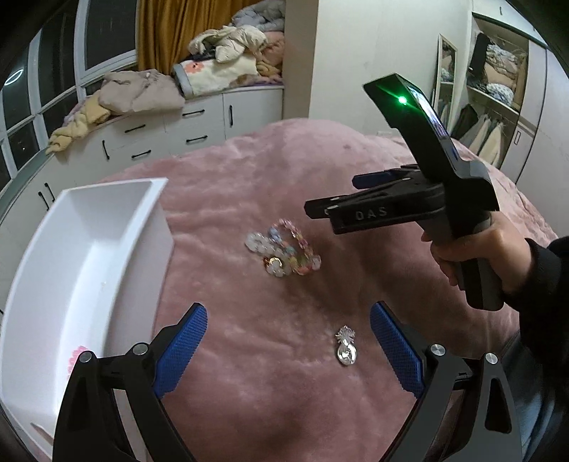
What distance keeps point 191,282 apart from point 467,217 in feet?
0.908

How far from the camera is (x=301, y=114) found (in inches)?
41.77

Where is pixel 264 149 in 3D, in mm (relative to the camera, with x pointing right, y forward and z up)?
(-44, 395, 181)

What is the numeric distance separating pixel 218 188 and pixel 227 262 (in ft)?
0.429

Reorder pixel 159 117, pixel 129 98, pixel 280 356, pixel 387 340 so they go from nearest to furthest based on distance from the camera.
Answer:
pixel 387 340, pixel 280 356, pixel 129 98, pixel 159 117

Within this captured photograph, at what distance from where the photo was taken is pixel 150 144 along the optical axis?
1.046 meters

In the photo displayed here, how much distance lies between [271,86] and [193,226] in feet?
4.105

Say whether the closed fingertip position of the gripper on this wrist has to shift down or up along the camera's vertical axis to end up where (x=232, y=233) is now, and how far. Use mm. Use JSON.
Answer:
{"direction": "up", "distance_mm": 46}

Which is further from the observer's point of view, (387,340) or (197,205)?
(197,205)

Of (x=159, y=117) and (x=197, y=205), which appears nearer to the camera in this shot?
(x=197, y=205)

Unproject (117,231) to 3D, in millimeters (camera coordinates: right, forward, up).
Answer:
(-239, 238, 14)

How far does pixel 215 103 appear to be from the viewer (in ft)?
3.437

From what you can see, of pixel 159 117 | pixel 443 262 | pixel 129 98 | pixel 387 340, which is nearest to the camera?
pixel 387 340

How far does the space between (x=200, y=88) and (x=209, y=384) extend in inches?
51.48

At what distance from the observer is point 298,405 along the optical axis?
16.3cm

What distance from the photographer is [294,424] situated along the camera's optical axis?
0.150 meters

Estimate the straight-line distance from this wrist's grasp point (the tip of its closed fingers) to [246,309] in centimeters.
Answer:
10.9

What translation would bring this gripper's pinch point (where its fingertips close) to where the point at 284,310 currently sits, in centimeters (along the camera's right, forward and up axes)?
(-0.2, 9.7, -3.9)

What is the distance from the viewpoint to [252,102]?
1132 mm

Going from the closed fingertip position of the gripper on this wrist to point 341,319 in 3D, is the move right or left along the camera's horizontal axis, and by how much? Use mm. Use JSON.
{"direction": "right", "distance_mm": 62}

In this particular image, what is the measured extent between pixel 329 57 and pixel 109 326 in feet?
4.065

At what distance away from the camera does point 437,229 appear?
13.6 centimetres

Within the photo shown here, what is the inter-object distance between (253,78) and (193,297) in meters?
1.324

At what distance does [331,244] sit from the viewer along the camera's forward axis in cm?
27.7

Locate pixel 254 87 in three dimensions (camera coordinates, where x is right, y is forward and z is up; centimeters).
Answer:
(-19.2, 106.7, 93.9)

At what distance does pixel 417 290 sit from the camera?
0.225 meters

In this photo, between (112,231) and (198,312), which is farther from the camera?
(112,231)
